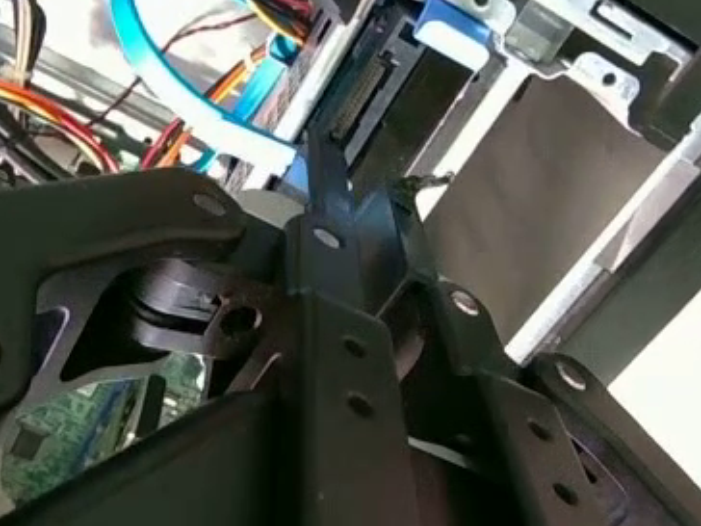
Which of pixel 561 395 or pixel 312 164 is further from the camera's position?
pixel 312 164

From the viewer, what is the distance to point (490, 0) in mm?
167

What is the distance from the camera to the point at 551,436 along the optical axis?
0.095 m

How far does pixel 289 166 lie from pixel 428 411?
7.9cm

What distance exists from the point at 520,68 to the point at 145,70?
8.6 cm

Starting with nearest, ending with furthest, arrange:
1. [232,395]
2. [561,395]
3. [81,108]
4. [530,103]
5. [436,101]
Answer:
[232,395], [561,395], [436,101], [530,103], [81,108]

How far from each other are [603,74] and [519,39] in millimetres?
21

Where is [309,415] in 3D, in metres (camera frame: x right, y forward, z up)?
(-0.004, 0.078, -0.016)

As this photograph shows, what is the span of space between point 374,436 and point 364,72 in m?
0.122

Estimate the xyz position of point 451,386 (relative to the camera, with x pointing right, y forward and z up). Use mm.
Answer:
(14, 106, -17)

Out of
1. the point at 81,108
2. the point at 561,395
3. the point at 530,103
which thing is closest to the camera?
the point at 561,395

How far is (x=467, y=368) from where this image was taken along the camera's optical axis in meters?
0.108

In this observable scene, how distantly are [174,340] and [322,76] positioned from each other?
9.6 cm

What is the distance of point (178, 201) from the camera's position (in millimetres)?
107

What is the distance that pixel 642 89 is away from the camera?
0.581 ft

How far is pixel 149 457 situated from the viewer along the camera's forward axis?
0.236ft

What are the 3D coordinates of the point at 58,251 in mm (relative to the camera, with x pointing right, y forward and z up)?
(-34, 86, 1)

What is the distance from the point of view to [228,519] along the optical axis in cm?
7.0

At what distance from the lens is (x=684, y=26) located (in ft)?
0.515

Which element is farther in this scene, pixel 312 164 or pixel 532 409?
pixel 312 164

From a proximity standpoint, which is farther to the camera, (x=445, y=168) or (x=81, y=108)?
(x=81, y=108)

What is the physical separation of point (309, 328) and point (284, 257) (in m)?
0.024

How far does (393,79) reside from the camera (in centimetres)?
18.1
